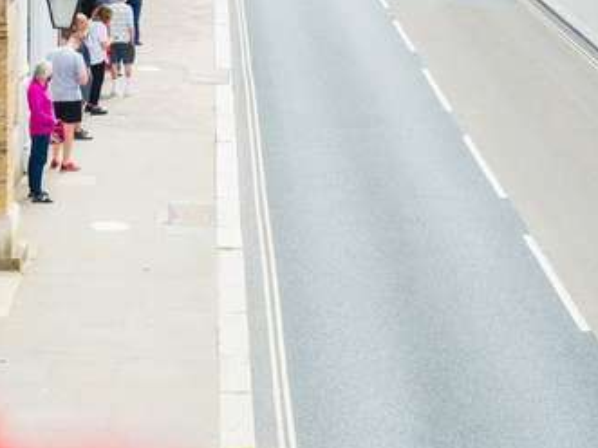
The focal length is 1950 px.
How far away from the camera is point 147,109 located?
2982 centimetres

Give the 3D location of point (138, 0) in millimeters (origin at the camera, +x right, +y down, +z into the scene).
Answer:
(-2914, -4046, 35136)

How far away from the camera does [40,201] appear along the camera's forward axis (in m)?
23.4

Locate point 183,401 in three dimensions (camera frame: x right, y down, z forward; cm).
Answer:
(-94, 145, 1586)

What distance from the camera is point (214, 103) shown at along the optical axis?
30099 mm

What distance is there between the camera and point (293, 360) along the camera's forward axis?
17.4 m

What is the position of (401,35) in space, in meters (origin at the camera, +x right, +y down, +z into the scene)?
(1.94, -3.55, 36.69)

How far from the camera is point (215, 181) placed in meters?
24.7

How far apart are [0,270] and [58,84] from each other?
5187 mm

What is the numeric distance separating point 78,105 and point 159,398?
31.7 feet

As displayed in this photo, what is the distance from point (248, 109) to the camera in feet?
97.6

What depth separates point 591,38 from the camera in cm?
3642

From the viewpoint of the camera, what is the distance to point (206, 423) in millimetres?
15400

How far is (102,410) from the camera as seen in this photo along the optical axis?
15.3 meters

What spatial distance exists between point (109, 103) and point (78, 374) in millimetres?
14142
